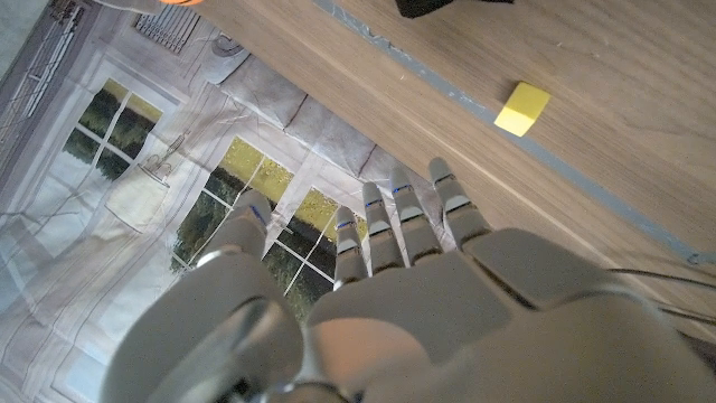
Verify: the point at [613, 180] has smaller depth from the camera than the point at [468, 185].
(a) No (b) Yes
b
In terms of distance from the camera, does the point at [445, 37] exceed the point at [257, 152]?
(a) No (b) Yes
a
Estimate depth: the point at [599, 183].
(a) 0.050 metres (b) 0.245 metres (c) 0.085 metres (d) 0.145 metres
b
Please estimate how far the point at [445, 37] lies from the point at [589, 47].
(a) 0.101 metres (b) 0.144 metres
a
